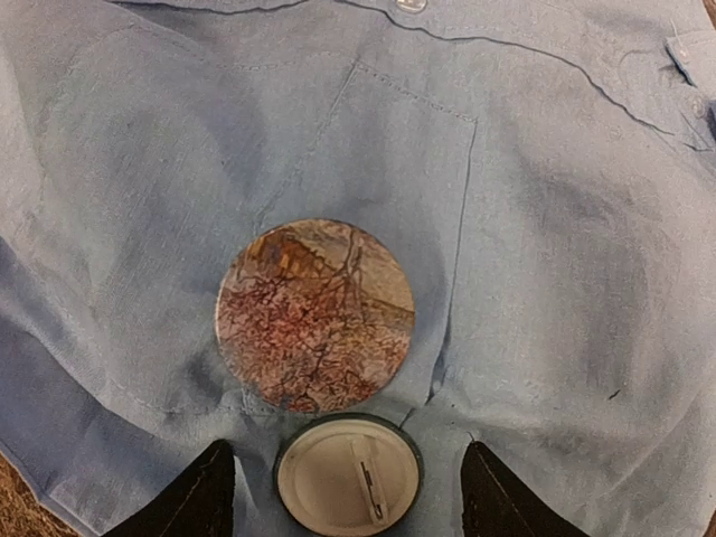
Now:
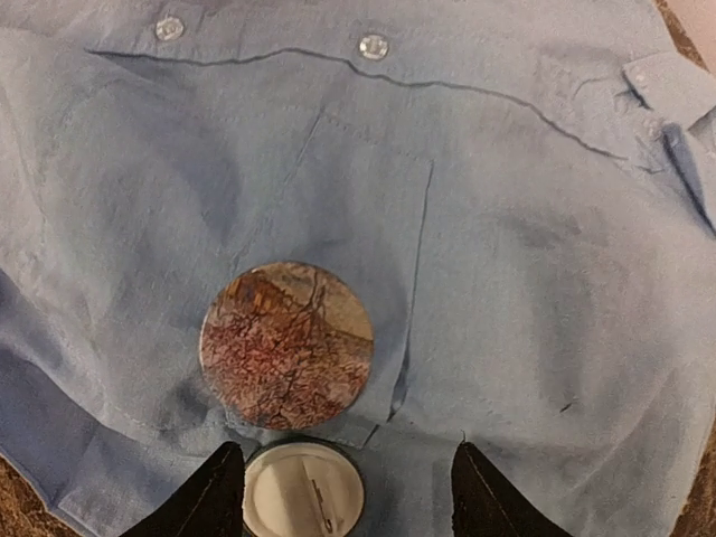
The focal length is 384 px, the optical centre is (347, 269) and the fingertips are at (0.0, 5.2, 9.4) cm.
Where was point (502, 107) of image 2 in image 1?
[551, 67]
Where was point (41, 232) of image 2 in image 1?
[41, 188]
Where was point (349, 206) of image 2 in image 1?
[387, 162]
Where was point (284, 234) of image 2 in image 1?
[316, 189]
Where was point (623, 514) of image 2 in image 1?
[660, 512]
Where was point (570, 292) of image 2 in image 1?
[621, 268]
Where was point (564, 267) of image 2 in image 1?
[616, 241]
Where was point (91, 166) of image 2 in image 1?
[97, 111]
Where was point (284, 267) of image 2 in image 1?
[316, 225]
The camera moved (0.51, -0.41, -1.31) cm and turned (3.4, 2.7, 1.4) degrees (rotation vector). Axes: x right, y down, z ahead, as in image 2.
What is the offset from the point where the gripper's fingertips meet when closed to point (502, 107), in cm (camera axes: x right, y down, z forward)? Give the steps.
In image 1: (551, 67)
Lens distortion: too large to triangulate
Depth by eye ≈ 13.1 cm
Right of the camera ≈ 6.0 cm
Down from the camera ≈ -6.2 cm
From the fingertips = (right, down, depth) − fingertips = (6.0, -6.2, 13.1) − (0.0, 5.2, 9.4) = (6.0, -11.4, 3.7) cm
Would closing now pinch that exact spot? no
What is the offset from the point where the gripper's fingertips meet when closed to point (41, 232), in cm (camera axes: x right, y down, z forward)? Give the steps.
In image 1: (41, 188)
Lens distortion: large, but it has little effect on this depth
Without the rotation = (41, 188) rotated by (-3.4, -2.7, -1.4) degrees = (12, 217)
Parallax in x = 12 − 41 = -29 px
Pixels from centre = 12 − 347 = -335 px
Depth = (focal length × move right − pixels from centre × move ahead) ÷ parallax = (384 × 0.51 − (-335) × (-1.31)) ÷ (-29) = (195.84 − 438.85) ÷ (-29) = -243.01 ÷ (-29) = 8.4 cm
Right of the camera ≈ -8.6 cm
Down from the camera ≈ -1.0 cm
From the fingertips = (right, down, depth) − fingertips = (-8.6, -1.0, 8.4) − (0.0, 5.2, 9.4) = (-8.6, -6.2, -1.0) cm
Would closing now pinch that exact spot? no
